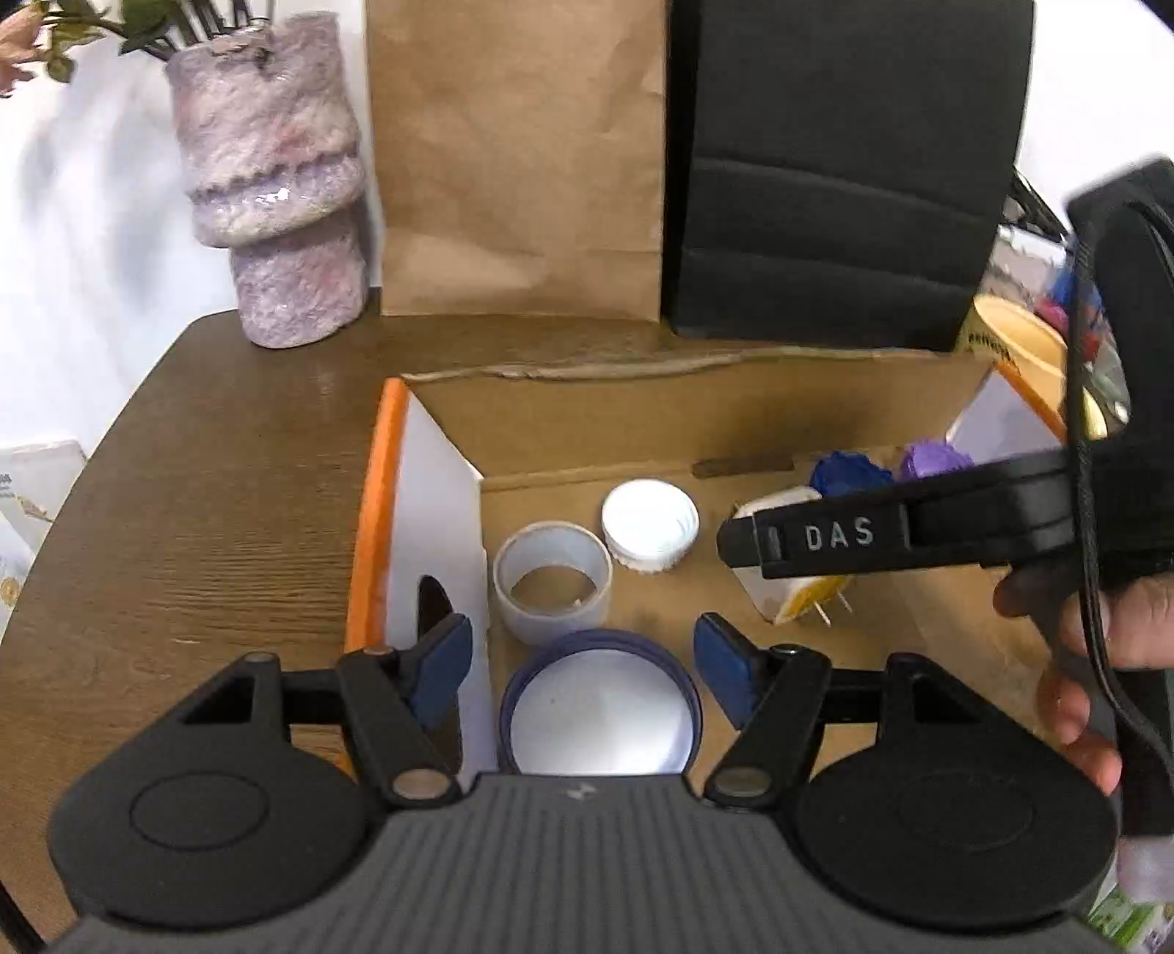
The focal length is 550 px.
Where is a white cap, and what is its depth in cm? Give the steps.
Pixel: (650, 518)
Endpoints: (602, 526), (698, 526)
Apparent size = 698 - 602 = 96 px
True size ~ 4.0 cm
Distance from the camera = focal length * true size / apparent size = 550 * 4.0 / 96 = 22.9 cm
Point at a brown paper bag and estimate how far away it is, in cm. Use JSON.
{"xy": [519, 117], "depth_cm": 29.1}
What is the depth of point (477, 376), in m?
0.216
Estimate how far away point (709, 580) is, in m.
0.225
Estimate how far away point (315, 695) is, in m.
0.086
